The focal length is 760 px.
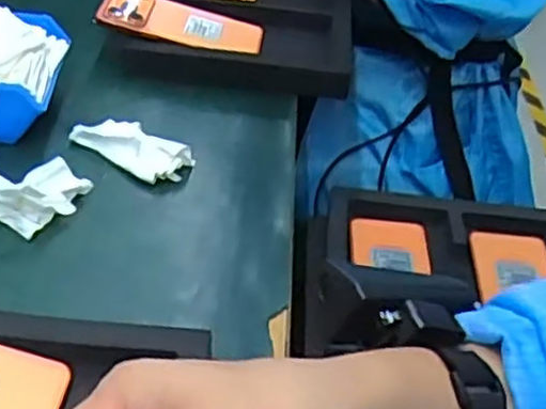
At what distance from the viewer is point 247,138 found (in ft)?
2.242

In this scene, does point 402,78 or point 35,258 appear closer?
point 35,258

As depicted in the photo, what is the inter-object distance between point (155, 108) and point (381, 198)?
0.265 m

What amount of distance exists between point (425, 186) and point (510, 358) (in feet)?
2.151

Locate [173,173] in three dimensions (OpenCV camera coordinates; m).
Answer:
(-0.082, -0.025, 0.623)

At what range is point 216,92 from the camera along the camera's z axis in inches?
28.12

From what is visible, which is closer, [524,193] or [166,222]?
[166,222]

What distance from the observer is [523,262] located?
785 millimetres

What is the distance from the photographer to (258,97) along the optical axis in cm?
72.6

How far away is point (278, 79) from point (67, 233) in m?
0.268

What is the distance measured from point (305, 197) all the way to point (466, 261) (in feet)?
0.834

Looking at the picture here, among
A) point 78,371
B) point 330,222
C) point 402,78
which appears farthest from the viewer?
point 402,78

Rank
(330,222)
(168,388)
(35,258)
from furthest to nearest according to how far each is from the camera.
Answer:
(330,222) > (35,258) > (168,388)

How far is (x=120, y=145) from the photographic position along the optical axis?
63.2 centimetres

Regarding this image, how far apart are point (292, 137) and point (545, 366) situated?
1.366ft

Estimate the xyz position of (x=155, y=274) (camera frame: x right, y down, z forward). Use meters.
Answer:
(-0.083, 0.050, 0.538)

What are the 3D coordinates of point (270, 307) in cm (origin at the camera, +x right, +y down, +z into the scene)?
(-0.2, 7.0, 52.6)

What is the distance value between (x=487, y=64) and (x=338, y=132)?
0.669 ft

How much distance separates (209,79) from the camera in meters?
0.721

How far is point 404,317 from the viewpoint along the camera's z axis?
1.099 ft

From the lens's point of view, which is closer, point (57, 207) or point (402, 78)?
point (57, 207)

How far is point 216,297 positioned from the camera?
0.528m

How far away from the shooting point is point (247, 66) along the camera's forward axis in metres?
0.725
